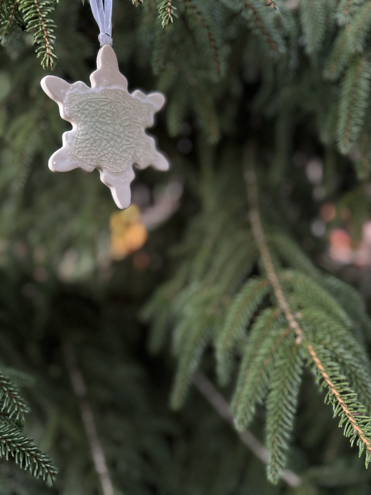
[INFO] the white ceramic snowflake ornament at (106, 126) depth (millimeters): 264
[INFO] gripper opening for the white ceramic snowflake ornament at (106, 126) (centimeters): 6.5
